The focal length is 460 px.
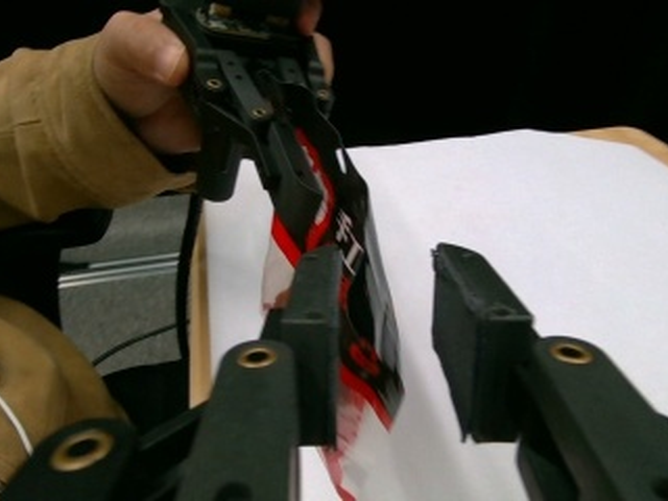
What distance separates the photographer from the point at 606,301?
337 mm

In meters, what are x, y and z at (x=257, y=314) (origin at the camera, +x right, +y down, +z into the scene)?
(-0.055, 0.046, 0.330)

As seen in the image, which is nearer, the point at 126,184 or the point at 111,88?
the point at 111,88

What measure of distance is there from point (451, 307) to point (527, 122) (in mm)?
1525

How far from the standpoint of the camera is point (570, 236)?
1.303ft

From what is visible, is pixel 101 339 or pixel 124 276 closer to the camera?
pixel 101 339

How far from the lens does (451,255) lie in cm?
9.8

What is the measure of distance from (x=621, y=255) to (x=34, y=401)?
16.81 inches

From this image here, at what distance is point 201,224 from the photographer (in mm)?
416

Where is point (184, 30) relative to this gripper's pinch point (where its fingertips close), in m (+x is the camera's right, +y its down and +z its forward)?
(-0.081, -0.107, 0.096)

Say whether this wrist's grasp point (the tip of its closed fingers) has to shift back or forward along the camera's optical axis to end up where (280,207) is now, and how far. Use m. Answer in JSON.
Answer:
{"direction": "forward", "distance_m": 0.069}

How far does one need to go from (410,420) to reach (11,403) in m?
0.20

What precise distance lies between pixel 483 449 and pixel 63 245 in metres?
0.35

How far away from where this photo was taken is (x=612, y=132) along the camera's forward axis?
0.60 meters

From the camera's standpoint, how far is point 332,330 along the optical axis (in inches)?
2.94

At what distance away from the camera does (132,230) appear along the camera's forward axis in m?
1.47

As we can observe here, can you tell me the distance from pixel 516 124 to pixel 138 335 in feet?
4.17

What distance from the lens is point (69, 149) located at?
11.00 inches

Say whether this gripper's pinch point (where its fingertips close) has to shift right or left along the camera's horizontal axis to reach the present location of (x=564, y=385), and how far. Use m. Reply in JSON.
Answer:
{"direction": "right", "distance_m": 0.019}

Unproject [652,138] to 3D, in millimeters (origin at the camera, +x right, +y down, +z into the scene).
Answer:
(424, -149, 584)

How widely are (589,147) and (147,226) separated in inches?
52.19

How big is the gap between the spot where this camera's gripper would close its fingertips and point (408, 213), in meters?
0.32

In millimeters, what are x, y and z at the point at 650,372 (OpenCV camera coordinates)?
(207, 80, 288)

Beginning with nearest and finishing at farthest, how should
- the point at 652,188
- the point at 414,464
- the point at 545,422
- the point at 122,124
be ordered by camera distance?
the point at 545,422, the point at 414,464, the point at 122,124, the point at 652,188

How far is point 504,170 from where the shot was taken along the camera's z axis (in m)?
0.48

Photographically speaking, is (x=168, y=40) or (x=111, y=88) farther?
(x=111, y=88)

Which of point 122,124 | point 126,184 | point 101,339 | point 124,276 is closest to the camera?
point 122,124
